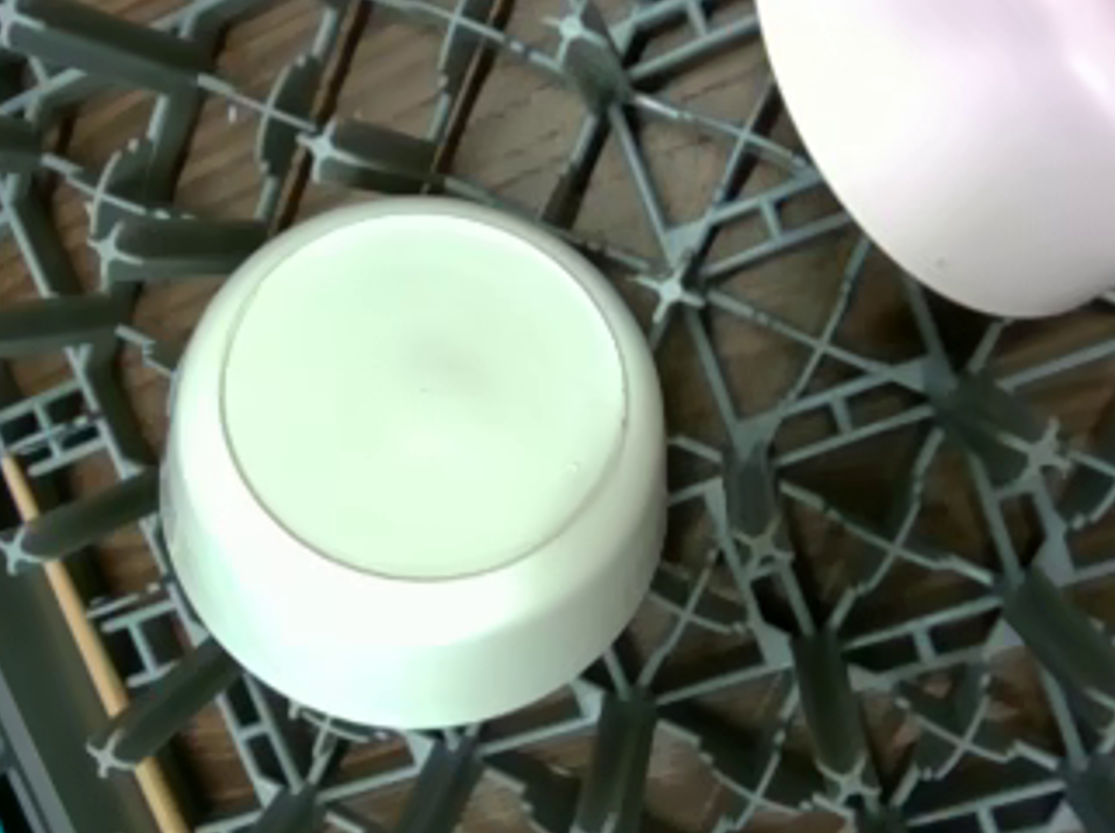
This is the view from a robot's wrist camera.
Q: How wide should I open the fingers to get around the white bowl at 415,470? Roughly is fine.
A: 10 centimeters
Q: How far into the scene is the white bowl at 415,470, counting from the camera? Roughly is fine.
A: 22 centimeters
